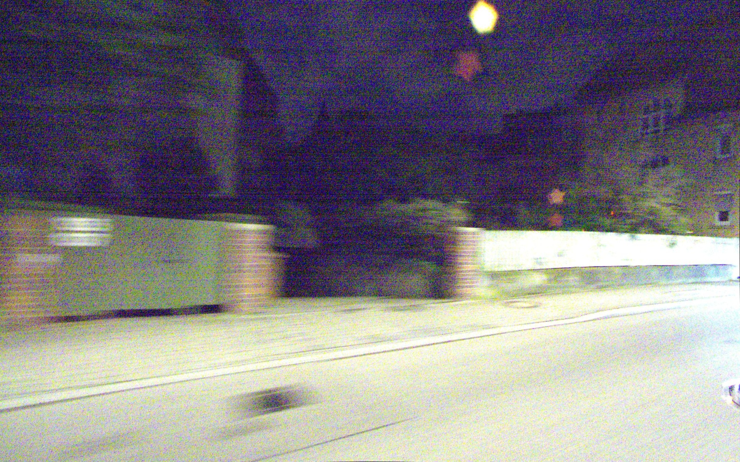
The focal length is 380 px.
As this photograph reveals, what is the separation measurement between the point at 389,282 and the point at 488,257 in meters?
3.78

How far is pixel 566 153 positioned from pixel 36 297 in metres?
28.8

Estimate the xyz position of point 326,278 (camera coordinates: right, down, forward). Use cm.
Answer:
(-208, 193, 1709)

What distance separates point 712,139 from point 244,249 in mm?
22158

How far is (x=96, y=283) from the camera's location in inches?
225

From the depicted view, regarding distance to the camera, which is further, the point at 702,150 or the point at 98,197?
the point at 702,150

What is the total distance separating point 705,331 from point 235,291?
7.84 m

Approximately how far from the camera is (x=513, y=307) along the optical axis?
7.93m

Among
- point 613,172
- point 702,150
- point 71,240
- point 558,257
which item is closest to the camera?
point 71,240

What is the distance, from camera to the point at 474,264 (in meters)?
8.66

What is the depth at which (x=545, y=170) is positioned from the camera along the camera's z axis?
36239 mm

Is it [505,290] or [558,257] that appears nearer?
[505,290]

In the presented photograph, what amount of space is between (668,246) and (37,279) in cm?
1613

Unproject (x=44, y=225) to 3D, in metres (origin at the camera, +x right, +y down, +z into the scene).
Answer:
(-4.71, -0.12, 5.45)

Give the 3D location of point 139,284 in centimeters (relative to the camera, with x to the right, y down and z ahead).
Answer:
(-368, 76, 599)

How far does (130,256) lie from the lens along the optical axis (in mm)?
5925

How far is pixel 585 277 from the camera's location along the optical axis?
1046cm

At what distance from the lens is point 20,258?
519 centimetres

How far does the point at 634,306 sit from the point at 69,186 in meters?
20.9

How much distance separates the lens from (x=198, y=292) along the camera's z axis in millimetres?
6304

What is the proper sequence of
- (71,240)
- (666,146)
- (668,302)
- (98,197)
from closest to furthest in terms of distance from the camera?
1. (71,240)
2. (668,302)
3. (98,197)
4. (666,146)

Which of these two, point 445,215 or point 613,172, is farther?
point 613,172

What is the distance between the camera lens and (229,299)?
6357mm
